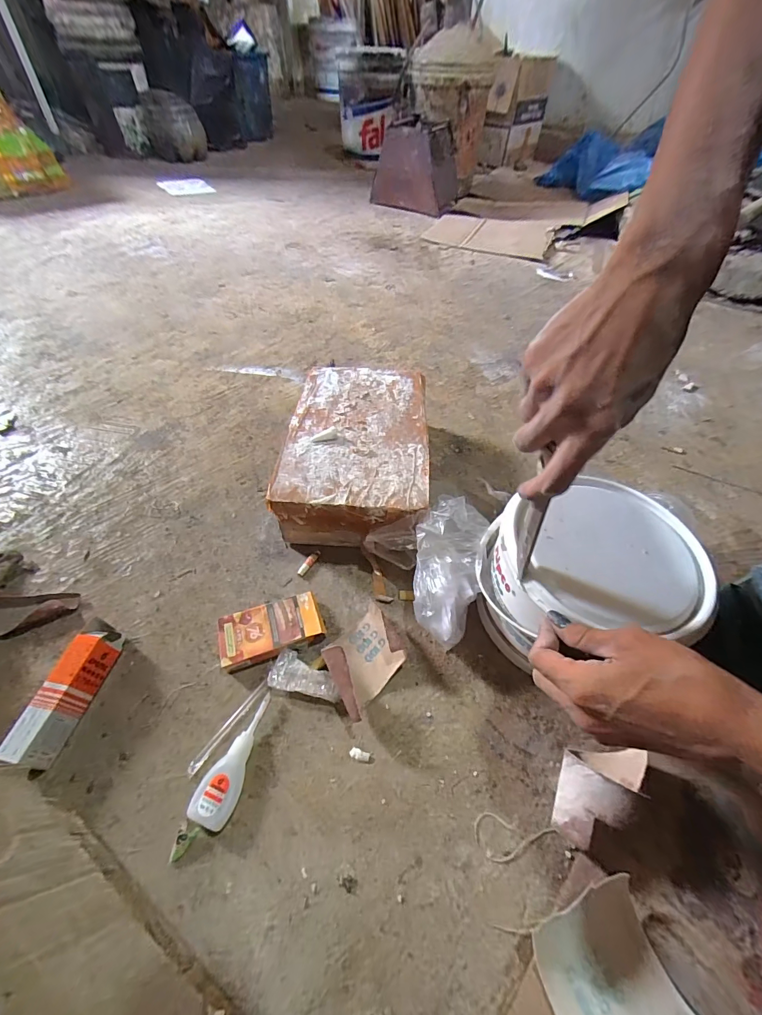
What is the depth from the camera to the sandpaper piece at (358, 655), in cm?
38.0
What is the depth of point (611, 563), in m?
0.32
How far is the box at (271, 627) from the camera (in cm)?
40.5
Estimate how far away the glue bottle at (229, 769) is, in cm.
33.3
